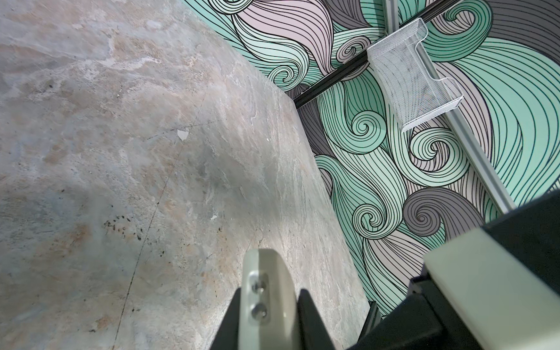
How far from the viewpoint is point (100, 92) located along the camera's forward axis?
212 millimetres

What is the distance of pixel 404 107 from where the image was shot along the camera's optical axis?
0.66m

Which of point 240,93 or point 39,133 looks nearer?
point 39,133

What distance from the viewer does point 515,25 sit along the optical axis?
2.015 ft

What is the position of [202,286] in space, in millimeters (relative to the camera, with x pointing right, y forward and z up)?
(-83, 225, -110)

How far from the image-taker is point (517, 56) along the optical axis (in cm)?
61.0

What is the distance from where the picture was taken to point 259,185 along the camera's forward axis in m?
0.40

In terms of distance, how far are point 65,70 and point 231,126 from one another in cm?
23.5

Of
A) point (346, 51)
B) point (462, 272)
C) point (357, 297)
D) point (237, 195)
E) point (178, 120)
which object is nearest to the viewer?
point (462, 272)

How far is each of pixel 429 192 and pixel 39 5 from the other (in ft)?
2.83

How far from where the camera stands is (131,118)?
0.23 meters

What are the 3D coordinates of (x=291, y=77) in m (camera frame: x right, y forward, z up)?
(0.038, 0.782, 0.330)

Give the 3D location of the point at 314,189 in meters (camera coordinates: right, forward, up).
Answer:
(0.100, 0.649, -0.041)

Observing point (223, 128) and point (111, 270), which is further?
point (223, 128)

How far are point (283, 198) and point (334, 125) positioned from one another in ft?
1.58

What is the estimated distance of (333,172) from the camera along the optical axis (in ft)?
2.70

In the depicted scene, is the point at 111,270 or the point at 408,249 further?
the point at 408,249

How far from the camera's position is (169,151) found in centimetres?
25.7

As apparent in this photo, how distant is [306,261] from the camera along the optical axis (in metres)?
0.44

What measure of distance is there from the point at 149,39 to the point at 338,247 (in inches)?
24.29

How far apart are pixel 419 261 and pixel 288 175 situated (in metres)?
0.49

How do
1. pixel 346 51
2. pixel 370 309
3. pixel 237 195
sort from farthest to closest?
pixel 346 51 > pixel 370 309 > pixel 237 195

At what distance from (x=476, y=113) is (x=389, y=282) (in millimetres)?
530
